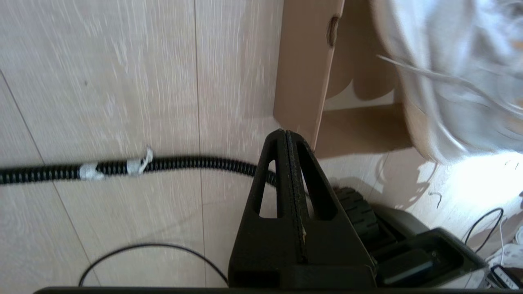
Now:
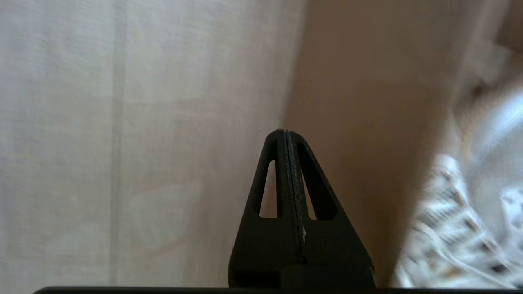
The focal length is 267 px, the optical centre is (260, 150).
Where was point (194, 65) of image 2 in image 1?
out of view
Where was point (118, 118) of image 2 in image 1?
[234, 20]
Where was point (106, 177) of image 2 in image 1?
[226, 55]
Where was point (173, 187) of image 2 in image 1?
[258, 62]
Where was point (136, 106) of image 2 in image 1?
[243, 13]
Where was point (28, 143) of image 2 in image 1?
[192, 36]
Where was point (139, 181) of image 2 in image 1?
[242, 58]
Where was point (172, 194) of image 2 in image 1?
[257, 66]
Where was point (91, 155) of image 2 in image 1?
[220, 42]
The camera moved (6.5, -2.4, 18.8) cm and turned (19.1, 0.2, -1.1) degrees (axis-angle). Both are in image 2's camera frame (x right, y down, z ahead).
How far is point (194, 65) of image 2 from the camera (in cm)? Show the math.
In image 1: out of view, so can't triangulate
Depth by eye: about 18.5 cm
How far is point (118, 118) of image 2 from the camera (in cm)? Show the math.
In image 1: (234, 20)
Lens distortion: small
With the camera's turn undone = (234, 20) rotated by (-19.1, -0.2, 1.1) degrees = (237, 117)
Disparity in x = 237 - 118 = 119 px
Pixels from centre = 237 - 260 = -23 px
Depth = (focal length * move right - pixels from centre * move ahead) / disparity = (267 * 6.5 - (-23) * 18.8) / 119 = (1735.5 - (-432.4)) / 119 = 2167.9 / 119 = 18.2 cm
